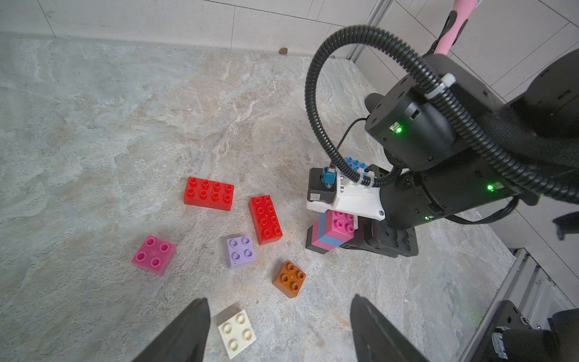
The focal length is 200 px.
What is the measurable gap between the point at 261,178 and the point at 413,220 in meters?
0.215

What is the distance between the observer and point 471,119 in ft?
0.433

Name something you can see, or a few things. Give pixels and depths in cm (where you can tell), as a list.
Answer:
- cream brick (237,332): 21.1 cm
- pink brick (153,255): 21.8 cm
- marble worktop (94,141): 27.1 cm
- lilac brick (240,251): 25.0 cm
- blue brick (352,163)
- orange-brown brick (288,278): 25.3 cm

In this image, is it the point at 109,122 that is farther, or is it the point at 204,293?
the point at 109,122

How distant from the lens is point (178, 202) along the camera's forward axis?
10.65 inches

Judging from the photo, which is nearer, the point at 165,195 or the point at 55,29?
the point at 165,195

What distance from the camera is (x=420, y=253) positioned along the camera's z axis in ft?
1.251

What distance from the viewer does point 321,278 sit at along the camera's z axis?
0.289 m

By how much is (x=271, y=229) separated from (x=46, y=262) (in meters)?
0.234

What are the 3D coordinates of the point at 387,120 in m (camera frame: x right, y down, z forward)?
(0.083, -0.050, 0.158)

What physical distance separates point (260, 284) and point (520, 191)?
0.252 meters

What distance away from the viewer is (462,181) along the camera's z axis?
0.545 feet

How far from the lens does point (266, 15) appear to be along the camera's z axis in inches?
19.46

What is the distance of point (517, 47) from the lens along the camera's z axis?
432mm

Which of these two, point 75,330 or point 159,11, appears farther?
point 159,11

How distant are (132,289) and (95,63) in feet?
1.136

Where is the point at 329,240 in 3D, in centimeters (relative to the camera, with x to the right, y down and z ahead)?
(6.3, 6.4, 26.8)

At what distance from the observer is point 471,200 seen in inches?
6.56
